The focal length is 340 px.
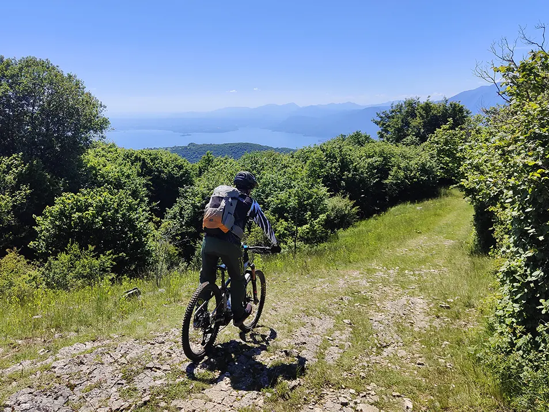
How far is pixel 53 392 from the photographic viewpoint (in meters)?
3.88

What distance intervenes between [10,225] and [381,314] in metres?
22.5

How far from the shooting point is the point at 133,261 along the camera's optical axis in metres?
13.8

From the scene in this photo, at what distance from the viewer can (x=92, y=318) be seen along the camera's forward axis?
6.17 meters

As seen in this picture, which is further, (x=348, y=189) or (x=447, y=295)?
(x=348, y=189)

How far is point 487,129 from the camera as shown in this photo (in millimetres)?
11346

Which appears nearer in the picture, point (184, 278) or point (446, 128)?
point (184, 278)

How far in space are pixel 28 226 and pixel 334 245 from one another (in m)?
19.5

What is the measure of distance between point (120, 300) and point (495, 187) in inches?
302

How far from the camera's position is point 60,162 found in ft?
83.7

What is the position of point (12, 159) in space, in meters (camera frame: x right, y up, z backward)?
(-18.06, 3.21, -22.02)

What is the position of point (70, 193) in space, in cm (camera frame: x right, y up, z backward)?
(-900, 53, -1426)

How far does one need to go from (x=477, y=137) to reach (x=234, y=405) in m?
11.9

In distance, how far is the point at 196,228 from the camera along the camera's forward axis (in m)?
19.6

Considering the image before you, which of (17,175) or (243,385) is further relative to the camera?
(17,175)

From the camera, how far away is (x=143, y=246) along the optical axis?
1411 cm

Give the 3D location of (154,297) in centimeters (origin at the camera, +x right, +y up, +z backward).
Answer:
(-283, -214, -770)

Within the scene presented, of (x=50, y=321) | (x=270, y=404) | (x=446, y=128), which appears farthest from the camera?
(x=446, y=128)

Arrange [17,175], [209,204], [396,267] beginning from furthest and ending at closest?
[17,175] > [396,267] > [209,204]

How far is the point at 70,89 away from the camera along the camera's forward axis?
85.0 ft

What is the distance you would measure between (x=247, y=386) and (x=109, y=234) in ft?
37.1

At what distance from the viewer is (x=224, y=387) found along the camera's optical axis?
433 cm

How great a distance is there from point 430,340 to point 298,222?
12055mm
